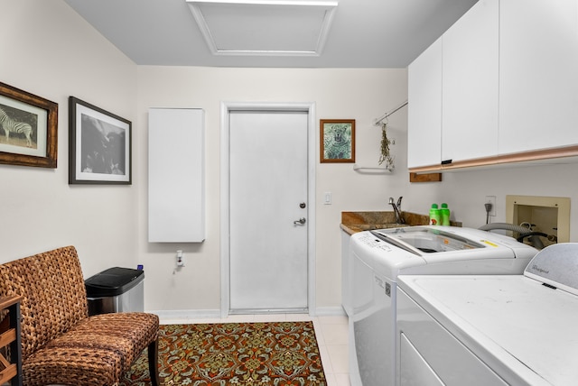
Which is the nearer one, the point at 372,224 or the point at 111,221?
the point at 111,221

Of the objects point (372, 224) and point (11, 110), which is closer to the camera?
point (11, 110)

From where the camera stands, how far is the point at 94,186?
79.2 inches

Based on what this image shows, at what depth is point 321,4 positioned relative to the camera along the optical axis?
168cm

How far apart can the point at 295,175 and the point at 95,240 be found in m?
1.67

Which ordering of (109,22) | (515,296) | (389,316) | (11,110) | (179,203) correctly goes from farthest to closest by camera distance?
(179,203), (109,22), (11,110), (389,316), (515,296)

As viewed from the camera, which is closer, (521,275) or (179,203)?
(521,275)

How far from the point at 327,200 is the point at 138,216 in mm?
1719

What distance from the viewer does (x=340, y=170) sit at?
2678mm

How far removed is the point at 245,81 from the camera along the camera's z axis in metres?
2.61

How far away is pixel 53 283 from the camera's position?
4.85 feet

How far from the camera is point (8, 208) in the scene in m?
1.39

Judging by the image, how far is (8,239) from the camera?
54.7 inches

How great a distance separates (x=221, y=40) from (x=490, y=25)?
1674 millimetres

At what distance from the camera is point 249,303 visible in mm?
2758

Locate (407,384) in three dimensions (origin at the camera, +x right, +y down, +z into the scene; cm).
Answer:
(41, 66, 99)

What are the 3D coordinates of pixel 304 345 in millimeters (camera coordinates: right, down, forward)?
(119, 1155, 2174)

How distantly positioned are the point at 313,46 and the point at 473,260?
72.8 inches

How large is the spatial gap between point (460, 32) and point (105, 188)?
2.41 metres

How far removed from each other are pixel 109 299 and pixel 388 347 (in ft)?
5.51

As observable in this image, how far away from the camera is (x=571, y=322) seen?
740 millimetres

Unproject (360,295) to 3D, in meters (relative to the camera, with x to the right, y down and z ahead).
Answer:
(0.36, 0.52, 1.46)

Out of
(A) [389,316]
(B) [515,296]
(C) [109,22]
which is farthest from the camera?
(C) [109,22]
